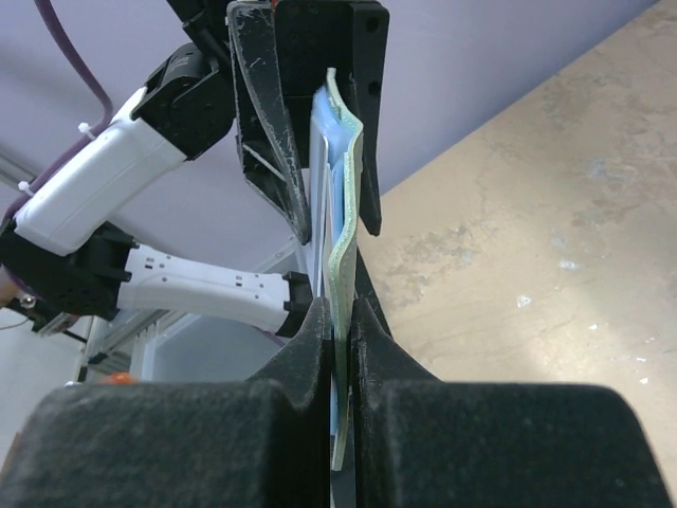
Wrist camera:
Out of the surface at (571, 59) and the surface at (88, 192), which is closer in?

the surface at (88, 192)

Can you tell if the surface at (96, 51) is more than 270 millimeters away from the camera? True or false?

true

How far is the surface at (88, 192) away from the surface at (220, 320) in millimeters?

547 millimeters

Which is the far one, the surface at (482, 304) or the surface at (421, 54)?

the surface at (421, 54)

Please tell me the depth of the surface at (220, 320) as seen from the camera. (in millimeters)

876 millimeters

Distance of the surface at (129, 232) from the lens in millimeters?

765 millimeters

